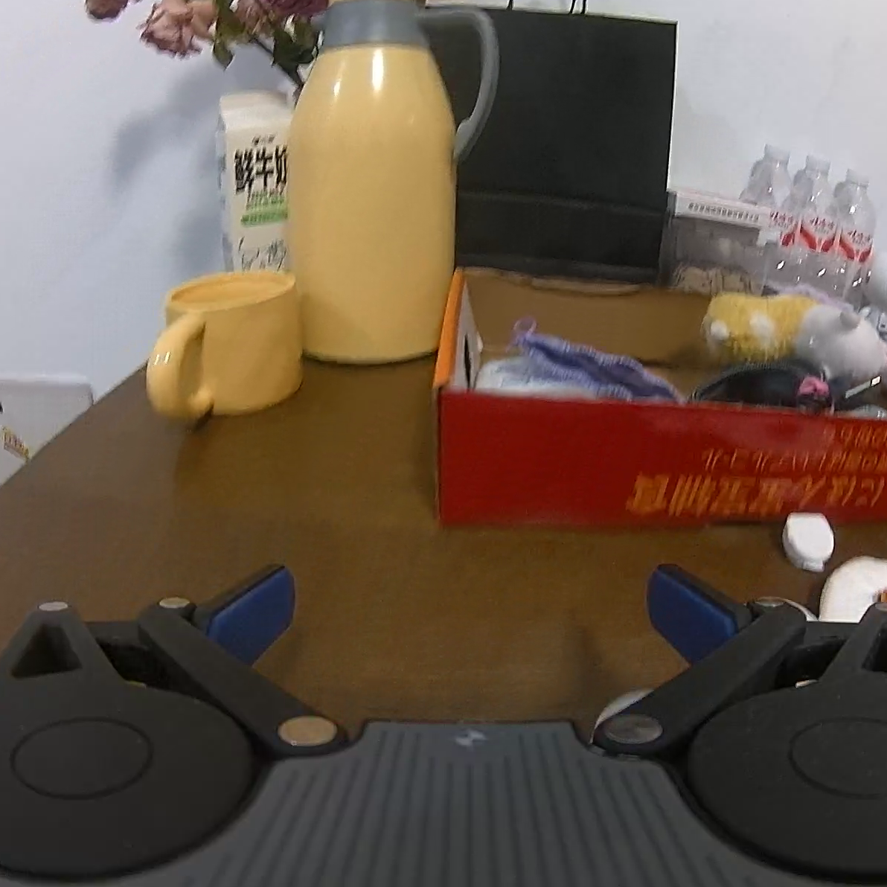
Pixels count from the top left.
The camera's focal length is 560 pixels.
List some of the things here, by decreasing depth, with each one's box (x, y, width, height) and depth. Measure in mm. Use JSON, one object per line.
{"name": "plastic water bottle", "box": [783, 156, 63, 141], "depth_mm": 554}
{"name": "plastic water bottle", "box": [740, 144, 60, 142], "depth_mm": 553}
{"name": "plastic water bottle", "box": [834, 170, 43, 135], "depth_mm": 543}
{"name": "milk carton", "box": [217, 92, 75, 179], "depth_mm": 431}
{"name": "yellow mug", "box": [147, 271, 155, 149], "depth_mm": 328}
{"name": "purple cloth", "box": [511, 319, 174, 84], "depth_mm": 278}
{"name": "white bottle cap", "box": [783, 513, 51, 60], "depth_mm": 234}

